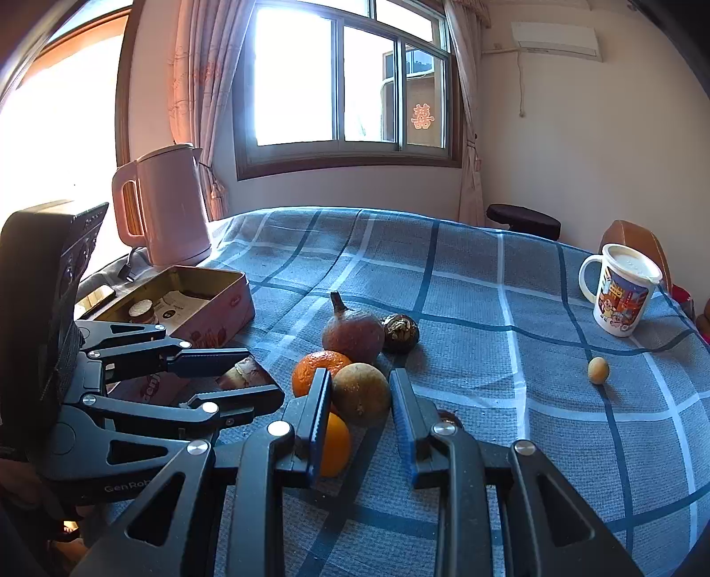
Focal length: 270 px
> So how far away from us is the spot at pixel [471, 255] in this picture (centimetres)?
~36.8 centimeters
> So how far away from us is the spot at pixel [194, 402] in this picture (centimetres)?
~10.7 centimeters
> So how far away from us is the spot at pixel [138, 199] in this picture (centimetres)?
~35.4 centimeters
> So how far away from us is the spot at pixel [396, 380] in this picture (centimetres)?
~11.0 centimeters
